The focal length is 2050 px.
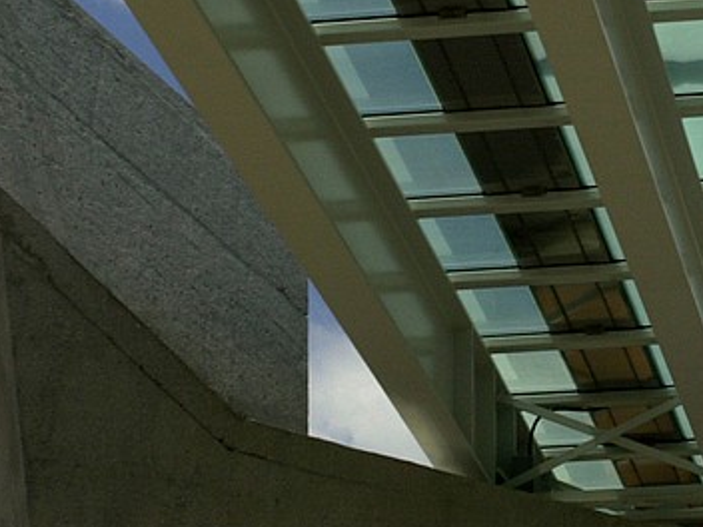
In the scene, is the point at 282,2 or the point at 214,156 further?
the point at 214,156

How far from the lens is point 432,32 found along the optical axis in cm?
1320

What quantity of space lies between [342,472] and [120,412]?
2.64 metres

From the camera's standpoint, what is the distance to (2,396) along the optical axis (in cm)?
1341

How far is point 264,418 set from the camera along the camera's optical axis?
55.4 feet

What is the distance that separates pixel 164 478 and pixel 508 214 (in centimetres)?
341

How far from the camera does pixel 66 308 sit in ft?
46.1

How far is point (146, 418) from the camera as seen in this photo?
48.3 feet

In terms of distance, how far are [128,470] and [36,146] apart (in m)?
2.33

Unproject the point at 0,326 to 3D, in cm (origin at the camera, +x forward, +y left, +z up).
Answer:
(1346, 227, -41)

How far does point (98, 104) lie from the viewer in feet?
50.2

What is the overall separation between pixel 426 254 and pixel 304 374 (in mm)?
2133

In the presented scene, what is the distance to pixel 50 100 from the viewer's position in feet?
47.8

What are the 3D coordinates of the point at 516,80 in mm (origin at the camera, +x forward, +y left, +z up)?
(13912, -1124, 1248)

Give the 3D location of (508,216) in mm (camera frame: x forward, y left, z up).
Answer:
(16157, -1240, 370)

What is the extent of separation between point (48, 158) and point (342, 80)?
2102mm

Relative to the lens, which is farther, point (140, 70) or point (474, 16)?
point (140, 70)

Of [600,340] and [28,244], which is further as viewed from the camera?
[600,340]

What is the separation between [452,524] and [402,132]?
455cm

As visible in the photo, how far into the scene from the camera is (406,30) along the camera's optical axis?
13.2 meters

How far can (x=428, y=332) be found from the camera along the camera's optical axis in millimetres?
17592
